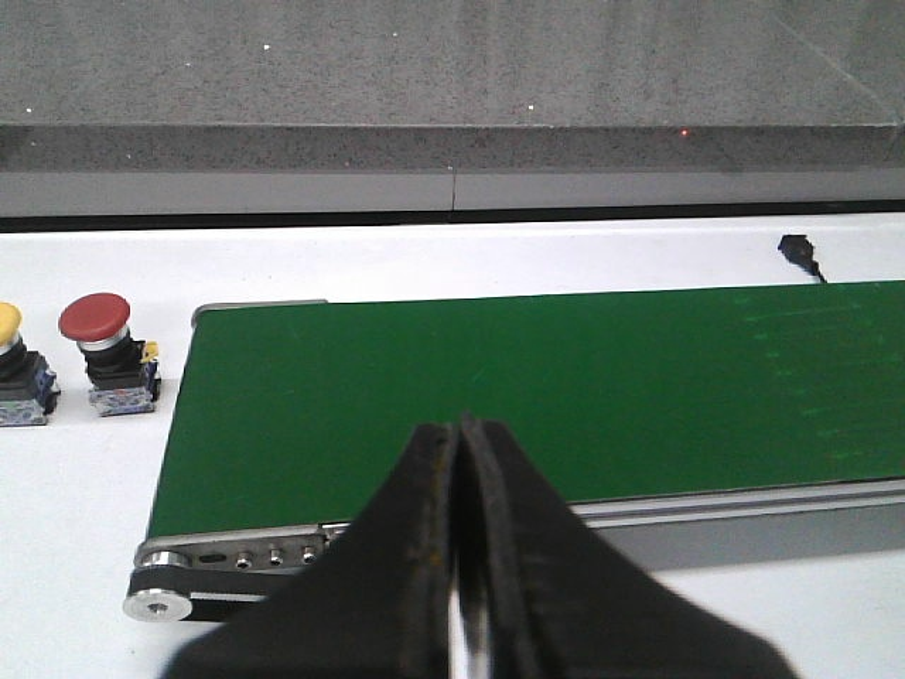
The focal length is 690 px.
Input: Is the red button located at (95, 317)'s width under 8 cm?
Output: Yes.
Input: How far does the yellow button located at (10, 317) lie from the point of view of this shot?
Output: About 40.1 cm from the camera.
